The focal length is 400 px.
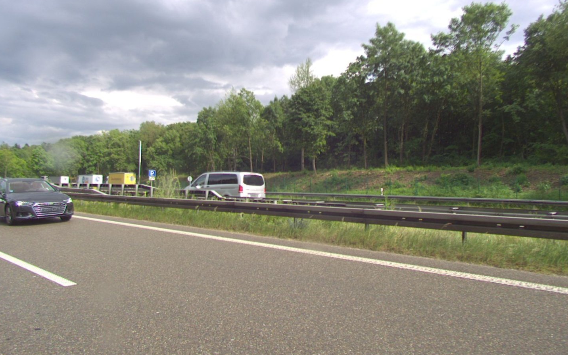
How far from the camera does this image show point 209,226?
35.8 ft

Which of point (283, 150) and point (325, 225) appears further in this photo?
point (283, 150)

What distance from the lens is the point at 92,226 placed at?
11.7 m

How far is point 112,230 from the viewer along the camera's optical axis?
11093 mm

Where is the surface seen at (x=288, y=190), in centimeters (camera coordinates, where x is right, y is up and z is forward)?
(18, -52, 1673)

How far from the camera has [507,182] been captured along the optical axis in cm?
3172

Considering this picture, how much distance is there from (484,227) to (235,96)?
68002mm

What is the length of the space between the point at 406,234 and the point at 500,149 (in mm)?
53656

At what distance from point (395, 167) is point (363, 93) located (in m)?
11.8

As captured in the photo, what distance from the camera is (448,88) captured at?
4553 centimetres

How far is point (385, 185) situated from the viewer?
38.8 meters

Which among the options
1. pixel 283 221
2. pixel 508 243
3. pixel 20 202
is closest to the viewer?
pixel 508 243

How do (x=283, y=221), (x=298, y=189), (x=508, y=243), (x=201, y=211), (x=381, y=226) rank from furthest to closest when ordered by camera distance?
(x=298, y=189) > (x=201, y=211) > (x=283, y=221) > (x=381, y=226) > (x=508, y=243)

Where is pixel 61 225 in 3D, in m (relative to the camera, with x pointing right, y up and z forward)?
(-6.91, -1.45, 12.16)

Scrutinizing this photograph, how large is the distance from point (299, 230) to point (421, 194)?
2758cm

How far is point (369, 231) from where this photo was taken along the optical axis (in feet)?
26.8

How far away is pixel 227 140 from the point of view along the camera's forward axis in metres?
70.8

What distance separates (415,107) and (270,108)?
24.8 metres

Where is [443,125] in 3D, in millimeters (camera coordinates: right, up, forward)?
(23634, 7527, 59197)

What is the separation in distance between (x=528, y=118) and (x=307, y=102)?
2582cm

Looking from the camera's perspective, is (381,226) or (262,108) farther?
(262,108)

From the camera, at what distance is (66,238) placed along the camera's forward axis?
378 inches

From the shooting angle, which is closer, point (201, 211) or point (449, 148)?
point (201, 211)
